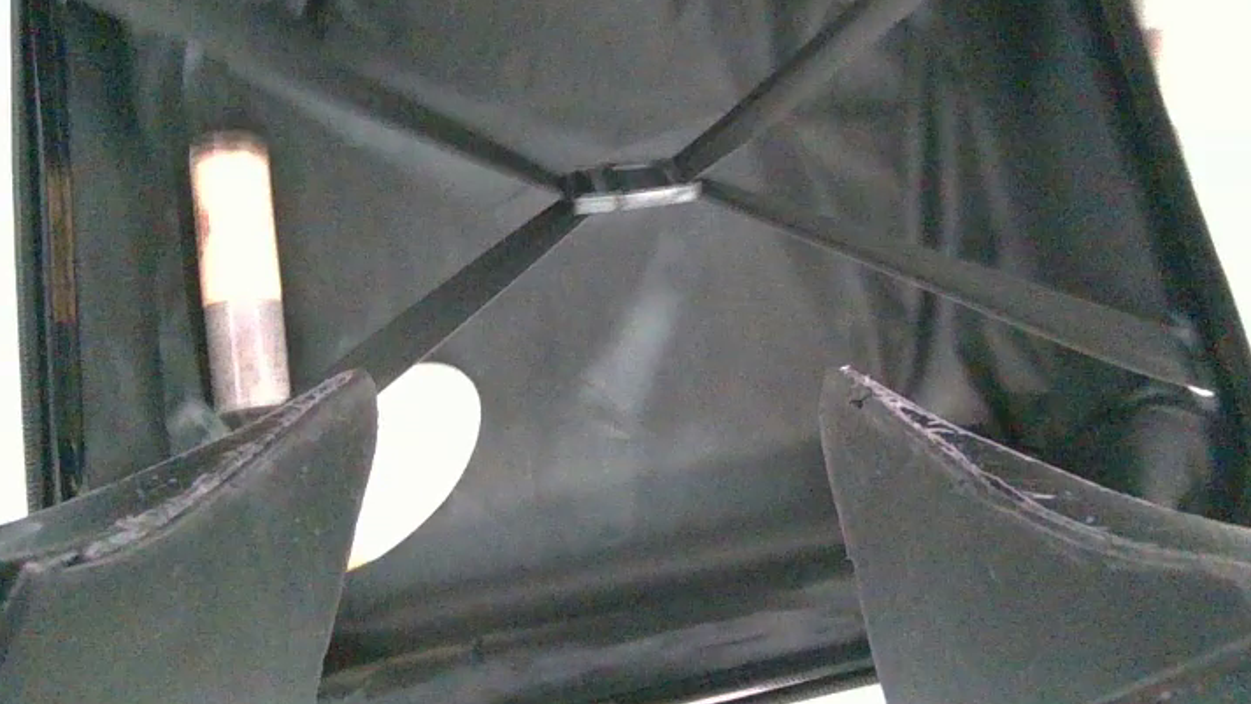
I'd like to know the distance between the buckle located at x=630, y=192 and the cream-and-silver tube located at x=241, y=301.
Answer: ~17.3 cm
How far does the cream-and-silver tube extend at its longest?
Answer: 11.7 cm, roughly.
